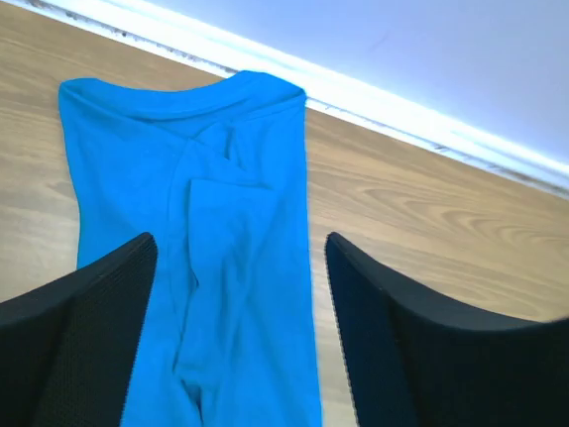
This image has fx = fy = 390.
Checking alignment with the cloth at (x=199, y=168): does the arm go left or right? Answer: left
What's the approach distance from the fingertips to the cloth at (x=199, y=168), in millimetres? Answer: 161
